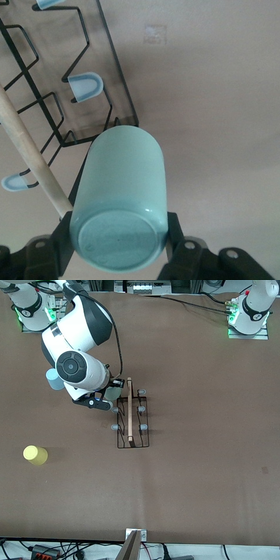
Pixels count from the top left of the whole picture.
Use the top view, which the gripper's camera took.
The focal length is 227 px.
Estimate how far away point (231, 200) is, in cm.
43.1
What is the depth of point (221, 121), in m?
0.349
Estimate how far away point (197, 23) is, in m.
0.283
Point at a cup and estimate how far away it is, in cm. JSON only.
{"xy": [122, 199], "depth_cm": 12.1}
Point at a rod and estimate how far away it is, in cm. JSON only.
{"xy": [2, 111], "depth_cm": 15.0}
